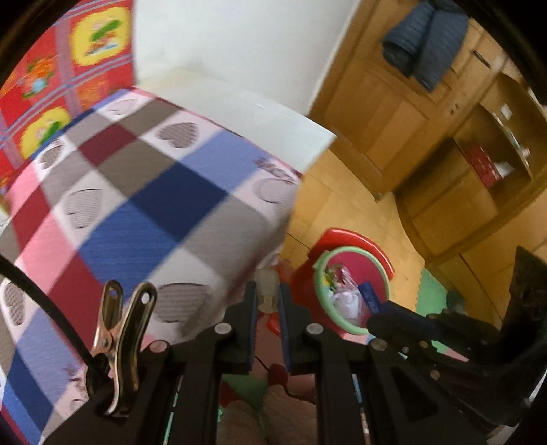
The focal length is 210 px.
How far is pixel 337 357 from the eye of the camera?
0.203ft

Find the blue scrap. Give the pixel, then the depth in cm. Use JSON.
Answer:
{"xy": [371, 298], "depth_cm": 14.6}

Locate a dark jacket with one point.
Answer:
(424, 38)

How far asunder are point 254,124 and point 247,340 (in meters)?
0.28

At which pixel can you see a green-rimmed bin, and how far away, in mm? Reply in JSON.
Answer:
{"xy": [321, 267], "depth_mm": 500}

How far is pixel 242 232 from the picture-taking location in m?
0.19

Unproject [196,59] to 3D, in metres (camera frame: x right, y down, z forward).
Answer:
(-0.175, -0.442, 0.374)

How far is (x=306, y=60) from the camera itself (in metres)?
0.82

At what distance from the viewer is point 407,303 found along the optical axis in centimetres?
107.3

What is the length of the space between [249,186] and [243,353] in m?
0.17

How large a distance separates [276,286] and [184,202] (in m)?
0.12

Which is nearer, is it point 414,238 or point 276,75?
point 276,75

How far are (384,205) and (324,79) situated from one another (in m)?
1.06

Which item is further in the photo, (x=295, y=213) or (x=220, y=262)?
(x=295, y=213)

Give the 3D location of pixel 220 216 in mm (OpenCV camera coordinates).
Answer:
(-41, -16, 190)

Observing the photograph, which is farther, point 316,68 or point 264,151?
point 316,68

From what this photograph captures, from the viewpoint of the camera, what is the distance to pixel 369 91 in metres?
1.02

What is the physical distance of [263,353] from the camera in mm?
802

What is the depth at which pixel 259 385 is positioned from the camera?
72.2cm

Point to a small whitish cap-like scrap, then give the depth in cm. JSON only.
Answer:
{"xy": [267, 286], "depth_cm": 11.5}

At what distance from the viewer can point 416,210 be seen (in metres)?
1.20
